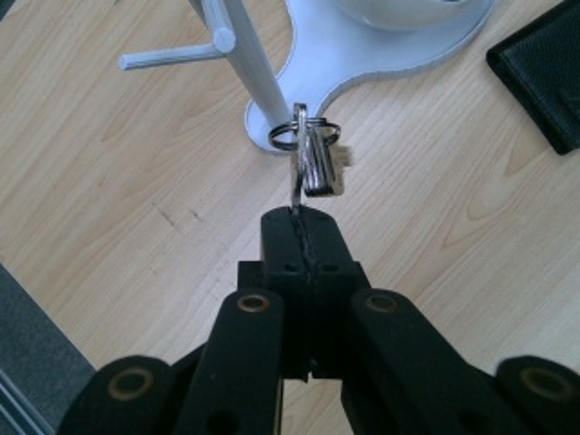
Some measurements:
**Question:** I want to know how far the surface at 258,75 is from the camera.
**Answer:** ~22.3cm

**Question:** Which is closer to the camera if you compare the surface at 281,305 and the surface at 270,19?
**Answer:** the surface at 281,305

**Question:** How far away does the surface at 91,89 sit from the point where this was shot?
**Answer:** ~36.1cm

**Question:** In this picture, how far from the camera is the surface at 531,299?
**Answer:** ~30.1cm

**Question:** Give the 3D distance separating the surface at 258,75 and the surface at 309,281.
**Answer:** ~16.8cm

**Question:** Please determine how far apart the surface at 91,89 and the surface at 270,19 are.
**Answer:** ~18.2cm

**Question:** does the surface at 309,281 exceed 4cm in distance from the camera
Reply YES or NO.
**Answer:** YES

